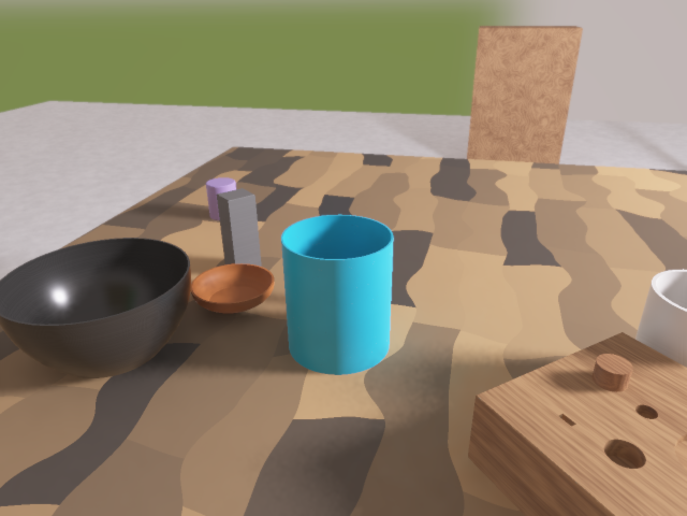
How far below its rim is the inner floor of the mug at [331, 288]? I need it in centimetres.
Around 11.1 centimeters.
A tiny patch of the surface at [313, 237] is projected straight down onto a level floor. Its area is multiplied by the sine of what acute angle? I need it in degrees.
Around 0 deg.
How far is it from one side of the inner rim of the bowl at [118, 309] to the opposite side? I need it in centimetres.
Around 16.2 centimeters.
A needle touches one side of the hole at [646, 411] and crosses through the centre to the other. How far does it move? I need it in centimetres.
Around 1.3 centimeters.
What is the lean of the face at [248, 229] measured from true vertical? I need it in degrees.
Around 0 deg.
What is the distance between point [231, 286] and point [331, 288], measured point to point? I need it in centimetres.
Around 21.3 centimeters.
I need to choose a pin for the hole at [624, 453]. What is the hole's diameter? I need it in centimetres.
Around 2.3 centimeters.
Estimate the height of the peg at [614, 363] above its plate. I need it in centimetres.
Around 1.5 centimeters.
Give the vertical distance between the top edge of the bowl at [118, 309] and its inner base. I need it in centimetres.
Around 7.8 centimeters.
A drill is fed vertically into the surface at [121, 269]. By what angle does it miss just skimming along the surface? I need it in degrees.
Around 18 deg.
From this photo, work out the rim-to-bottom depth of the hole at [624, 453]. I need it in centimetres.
Around 1.4 centimeters.
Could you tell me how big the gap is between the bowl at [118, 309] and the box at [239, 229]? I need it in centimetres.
Around 8.8 centimeters.
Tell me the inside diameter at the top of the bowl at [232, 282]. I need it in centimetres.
Around 8.6 centimeters.
